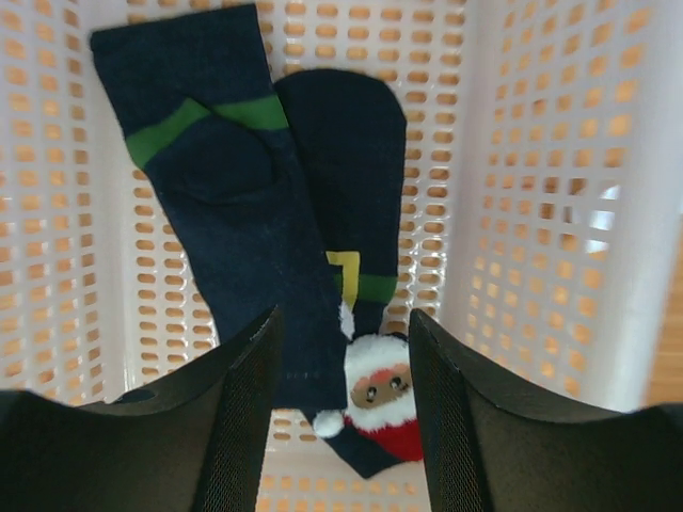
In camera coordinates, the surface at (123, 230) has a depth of 23 cm.
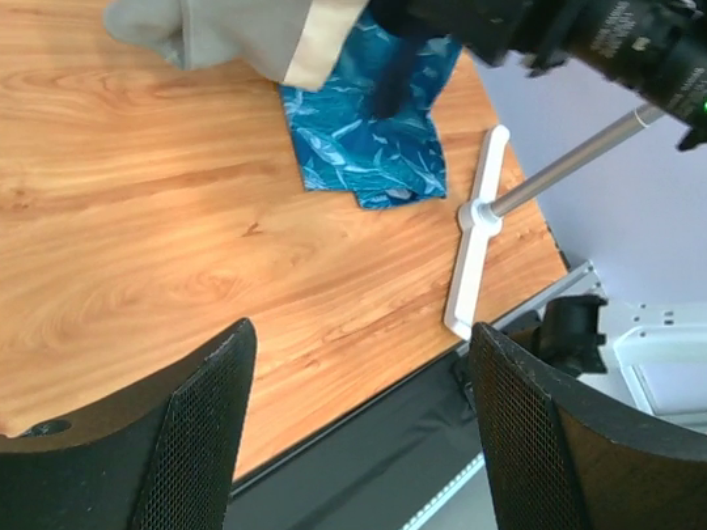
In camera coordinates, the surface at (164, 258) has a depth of 45 cm.
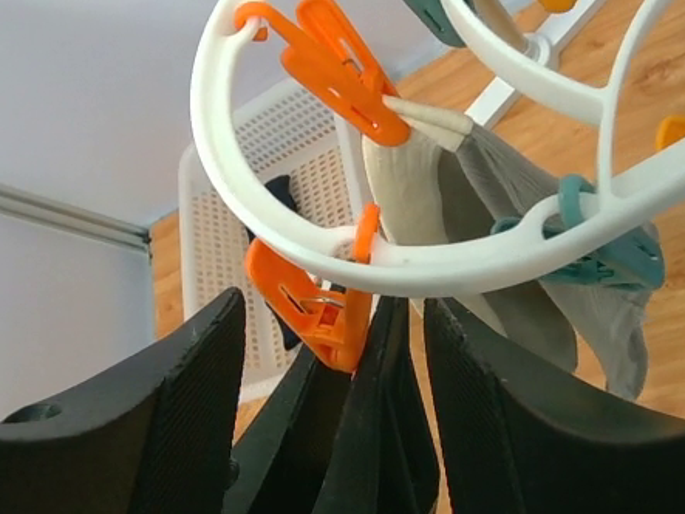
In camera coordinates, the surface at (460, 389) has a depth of 11 cm.
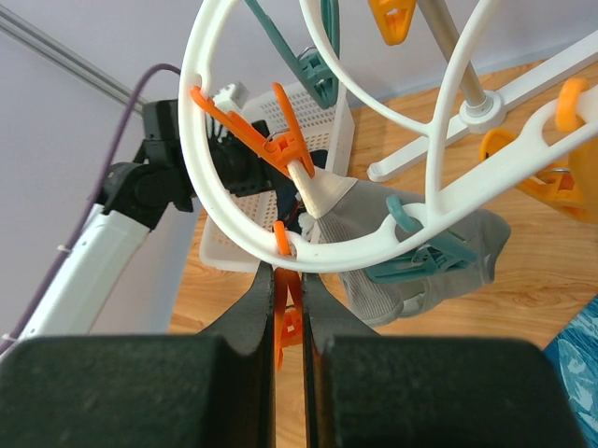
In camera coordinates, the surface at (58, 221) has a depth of 70 cm.
